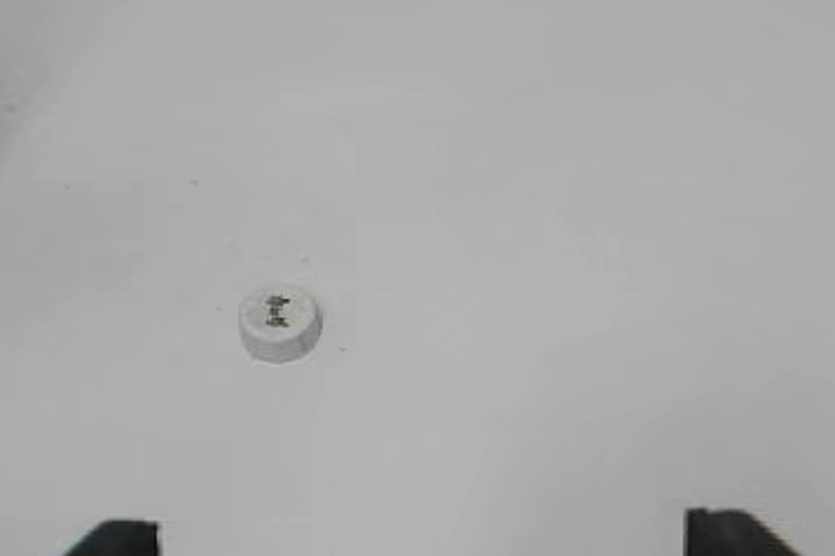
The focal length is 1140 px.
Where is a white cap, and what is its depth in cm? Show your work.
Location: (277, 316)
Edge pixels: (242, 324), (321, 324)
Apparent size = 321 - 242 = 79 px
Physical size: about 2.9 cm
Depth = focal length * physical size / apparent size = 1140 * 2.9 / 79 = 41.8 cm
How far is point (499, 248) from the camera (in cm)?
45.7
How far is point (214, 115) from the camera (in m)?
0.500
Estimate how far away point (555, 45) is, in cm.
53.0
